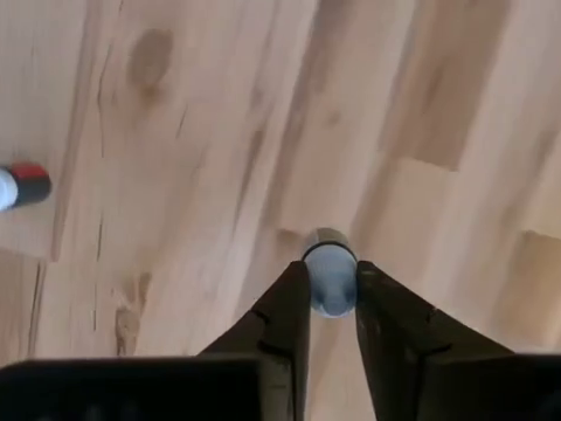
### the depth at the small food coloring bottle seen at [329, 271], in mm? Answer in a sentence.
The small food coloring bottle seen at [329, 271] sits 117 millimeters from the camera.

### Please report the distance between the lens and the spot at pixel [338, 347]. In mm, please. Answer in a sentence.
Looking through the camera, the spot at pixel [338, 347] is about 204 millimeters away.

### Farther one, the spot at pixel [253, 316] or the spot at pixel [351, 211]? Answer in a sentence.
Looking at the spot at pixel [253, 316] and the spot at pixel [351, 211], the one further back is the spot at pixel [351, 211].

### The spot at pixel [532, 248]: more than 400 millimeters from the lens or not? Write 1 for yes and 0 for no.
0

### Q: distance between the small food coloring bottle seen at [329, 271] and the spot at pixel [310, 145], in mm? Answer in a sentence.
The distance of the small food coloring bottle seen at [329, 271] from the spot at pixel [310, 145] is about 88 millimeters.

### What's the camera depth reading for the spot at pixel [178, 69], in mm? Answer in a sentence.
The spot at pixel [178, 69] has a depth from the camera of 181 millimeters.

### Give me the range from the camera to the spot at pixel [310, 145]. In mm, please. Answer in a sentence.
As far as I can tell, the spot at pixel [310, 145] is 189 millimeters from the camera.

### The spot at pixel [548, 345] is how far from the camera, in mm? Answer in a sentence.
The distance from the camera to the spot at pixel [548, 345] is 213 millimeters.

